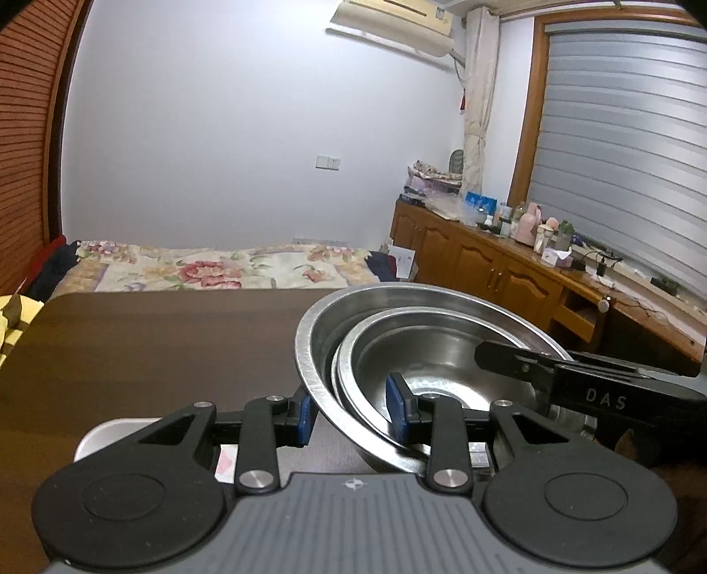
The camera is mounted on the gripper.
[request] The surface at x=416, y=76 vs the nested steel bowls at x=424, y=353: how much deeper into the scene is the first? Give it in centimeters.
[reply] The surface at x=416, y=76 sits 179.6 cm further back.
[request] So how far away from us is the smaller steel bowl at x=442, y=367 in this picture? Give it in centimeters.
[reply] That's 21.9 cm.
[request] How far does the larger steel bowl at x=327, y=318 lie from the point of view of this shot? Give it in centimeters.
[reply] The larger steel bowl at x=327, y=318 sits about 18.8 cm away.
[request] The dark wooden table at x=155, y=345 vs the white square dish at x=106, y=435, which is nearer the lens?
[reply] The white square dish is nearer the lens.
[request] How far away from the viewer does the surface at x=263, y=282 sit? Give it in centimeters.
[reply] The surface at x=263, y=282 sits about 120.6 cm away.
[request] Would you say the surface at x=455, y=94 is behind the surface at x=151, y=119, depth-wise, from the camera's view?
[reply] Yes.
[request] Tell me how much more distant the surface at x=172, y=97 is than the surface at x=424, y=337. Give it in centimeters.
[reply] by 130.8 cm
